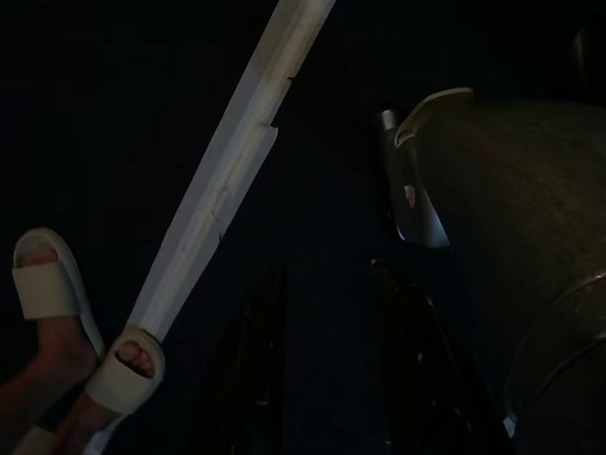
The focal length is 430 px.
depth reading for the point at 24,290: 62.4 centimetres.
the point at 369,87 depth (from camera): 53.5 centimetres.
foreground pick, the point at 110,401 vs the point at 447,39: The point at 447,39.
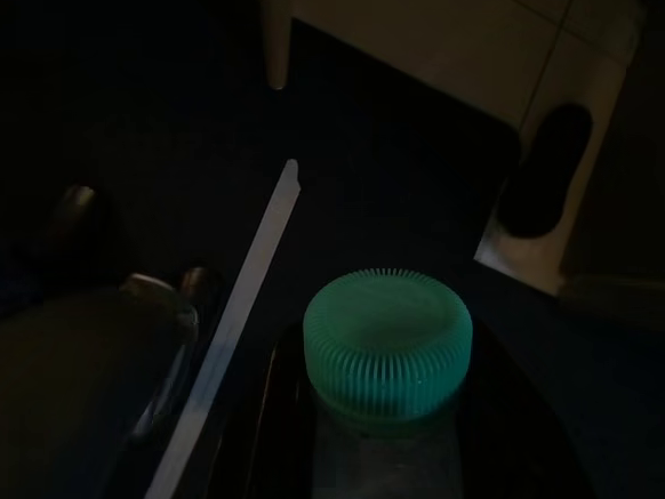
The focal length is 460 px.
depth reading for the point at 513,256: 65.9 centimetres.
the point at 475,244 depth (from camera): 64.9 centimetres.
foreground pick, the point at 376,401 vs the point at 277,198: The point at 376,401.
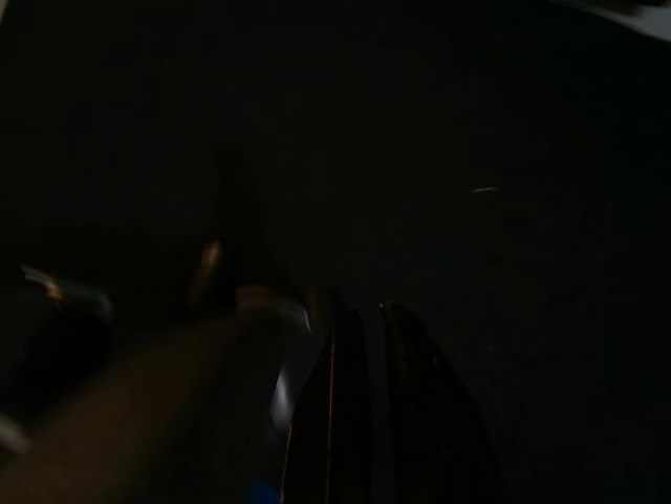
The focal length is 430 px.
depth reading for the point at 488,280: 59.0 centimetres.
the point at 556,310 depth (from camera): 57.6 centimetres.
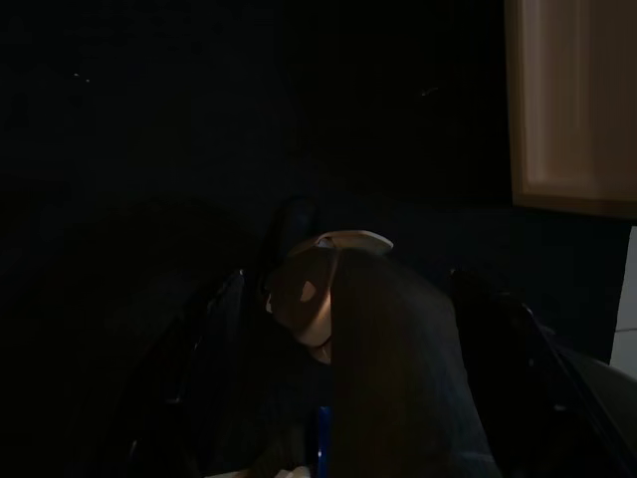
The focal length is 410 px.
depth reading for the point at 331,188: 64.5 centimetres.
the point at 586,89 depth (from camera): 47.5 centimetres.
